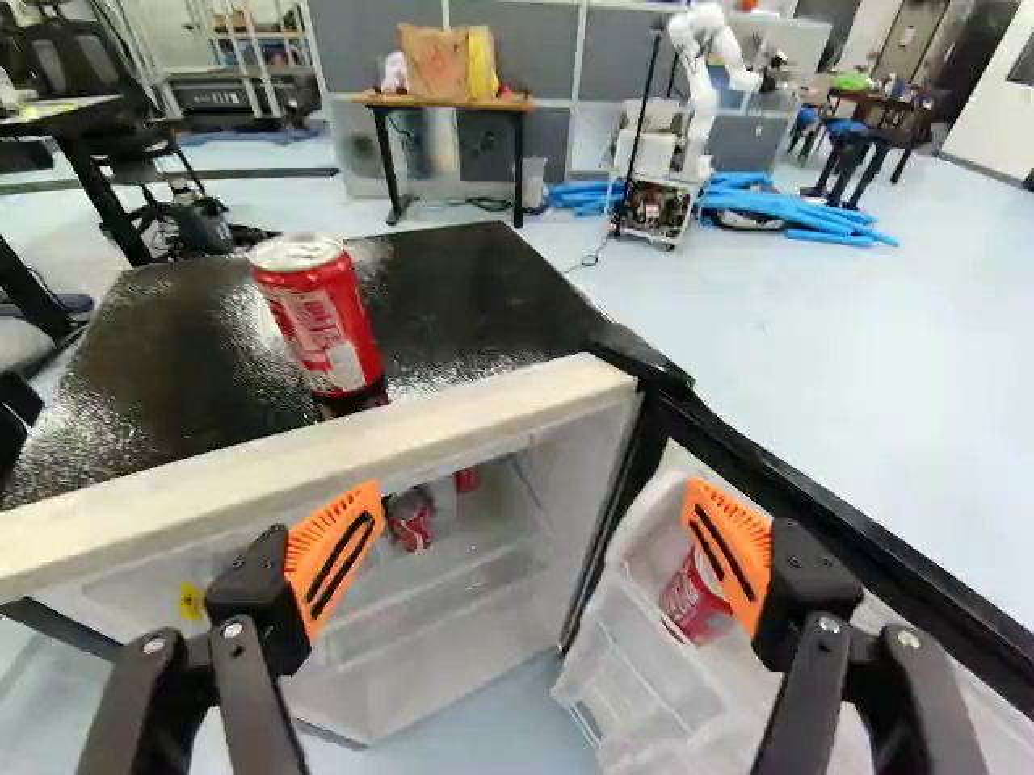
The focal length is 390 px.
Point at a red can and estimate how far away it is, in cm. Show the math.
Location: (323, 323)
Edges: (290, 236), (348, 395)
Size in the image = √((348 - 290)² + (395 - 236)²) = 169 px
True size ≈ 11.1 cm
Depth = focal length × true size / size in the image = 390 × 11.1 / 169 = 25.6 cm
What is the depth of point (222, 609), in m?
0.102
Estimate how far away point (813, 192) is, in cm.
322.1
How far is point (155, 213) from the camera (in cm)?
227.0
